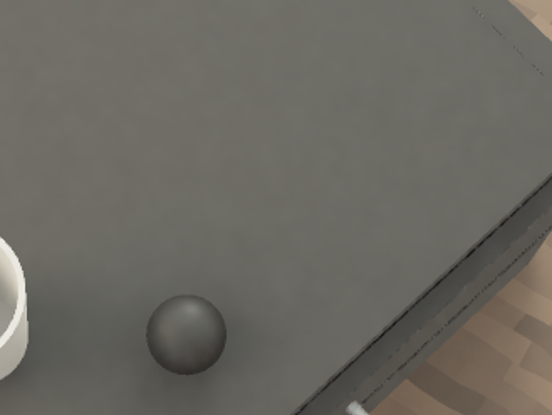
Operator: I need to know: is the ball at x=187, y=335 over 51cm from the camera? Reply YES or NO.
Robot: YES.
Operator: How distant is point x=250, y=26 from the ball at x=187, y=335 (centimetres)?
Robot: 18.5cm.
Operator: Quick sanity check: point x=276, y=76 more than 100cm out from the camera? Reply YES or NO.
Robot: NO.
Operator: What's the camera's distance to point x=395, y=96 (centimetres)?
Robot: 86.2cm.
